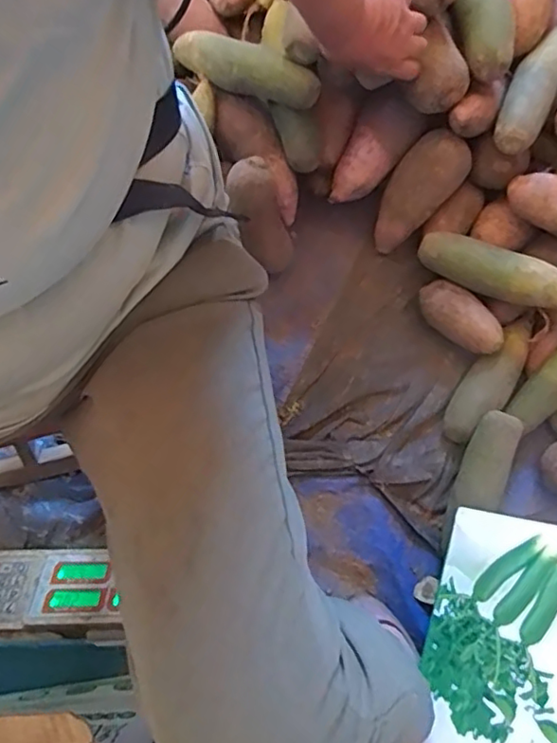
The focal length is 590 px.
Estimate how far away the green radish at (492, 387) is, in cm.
74.9
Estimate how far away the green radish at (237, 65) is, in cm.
68.2
